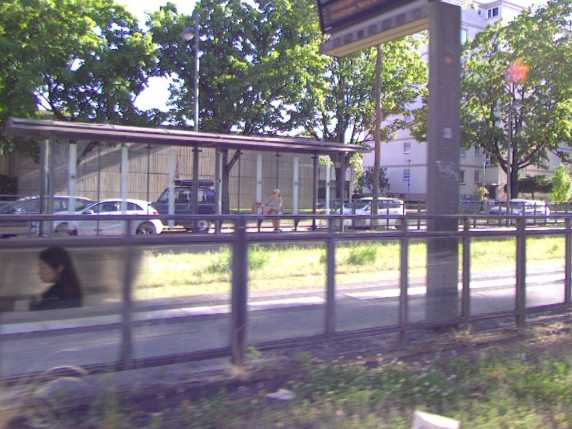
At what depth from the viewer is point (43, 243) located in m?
3.02

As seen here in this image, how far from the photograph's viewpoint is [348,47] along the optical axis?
20.0ft

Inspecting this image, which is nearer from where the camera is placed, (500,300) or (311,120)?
(500,300)

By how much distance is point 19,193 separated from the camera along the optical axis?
111 ft

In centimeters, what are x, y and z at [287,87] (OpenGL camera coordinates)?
(6, 643, -2948)

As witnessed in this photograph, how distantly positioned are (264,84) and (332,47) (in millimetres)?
20537

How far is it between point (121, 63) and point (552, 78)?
2119 centimetres

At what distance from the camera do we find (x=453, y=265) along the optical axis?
477cm

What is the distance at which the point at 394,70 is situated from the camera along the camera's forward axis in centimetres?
3451

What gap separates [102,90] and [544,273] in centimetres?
2682

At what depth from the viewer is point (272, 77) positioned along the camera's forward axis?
2745 cm

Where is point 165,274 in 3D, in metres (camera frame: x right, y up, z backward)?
(-1.82, -0.87, -8.52)

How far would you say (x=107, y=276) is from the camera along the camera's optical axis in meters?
8.37

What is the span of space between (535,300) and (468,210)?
1218mm

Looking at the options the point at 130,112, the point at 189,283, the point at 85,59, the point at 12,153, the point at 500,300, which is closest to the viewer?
the point at 500,300

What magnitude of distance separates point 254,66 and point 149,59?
4959 millimetres

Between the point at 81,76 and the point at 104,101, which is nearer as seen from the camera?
the point at 81,76

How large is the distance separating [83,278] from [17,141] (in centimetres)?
2937

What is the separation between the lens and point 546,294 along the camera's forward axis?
20.8 feet

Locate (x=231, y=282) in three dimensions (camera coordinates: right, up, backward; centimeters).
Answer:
(-79, -96, -826)

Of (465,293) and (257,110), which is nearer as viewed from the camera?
(465,293)

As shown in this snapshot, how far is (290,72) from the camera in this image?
27.2 meters

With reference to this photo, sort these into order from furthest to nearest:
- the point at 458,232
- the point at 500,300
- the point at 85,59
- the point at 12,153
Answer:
the point at 12,153 → the point at 85,59 → the point at 500,300 → the point at 458,232
